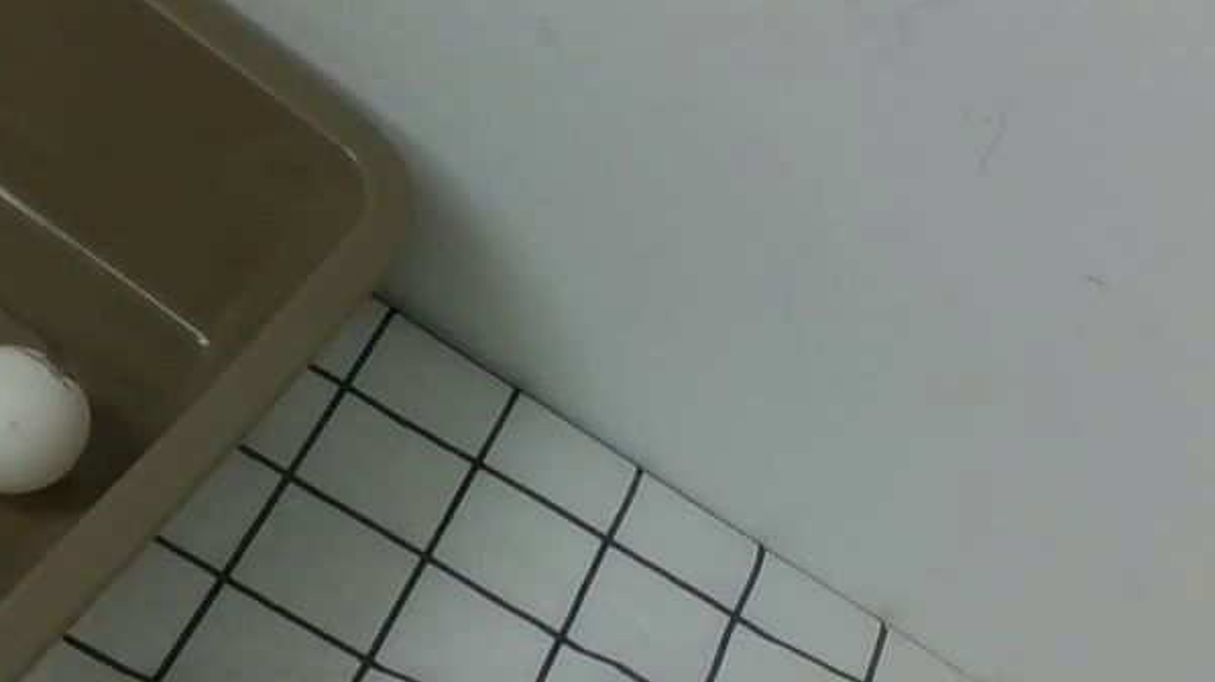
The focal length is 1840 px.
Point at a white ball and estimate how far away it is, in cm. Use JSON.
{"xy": [15, 414], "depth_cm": 48.3}
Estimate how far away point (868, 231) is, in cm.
49.4
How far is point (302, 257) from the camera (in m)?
0.52
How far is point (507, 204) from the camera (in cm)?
54.3
